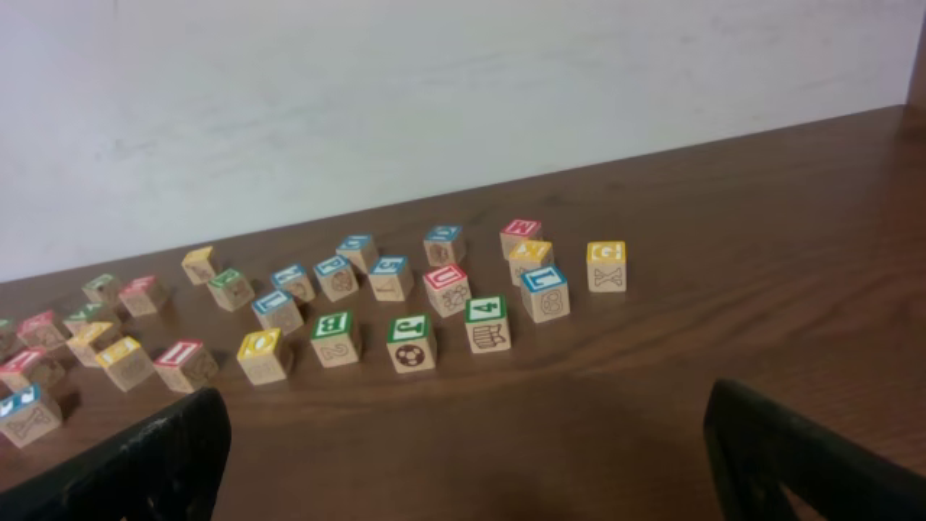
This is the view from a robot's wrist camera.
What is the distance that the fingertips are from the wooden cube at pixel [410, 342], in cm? Looks like 24.7 centimetres.
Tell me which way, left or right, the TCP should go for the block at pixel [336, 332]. It's left for the block at pixel [336, 332].
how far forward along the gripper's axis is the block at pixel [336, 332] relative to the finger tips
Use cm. Close to 23.1 centimetres.
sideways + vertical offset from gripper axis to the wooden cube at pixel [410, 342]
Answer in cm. It's 3.6 centimetres to the left and 12.4 centimetres down.
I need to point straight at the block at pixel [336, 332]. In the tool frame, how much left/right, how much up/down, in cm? To line the gripper up with the block at pixel [336, 332] in its own frame, it should move 9.5 centimetres to the left and 13.0 centimetres down.
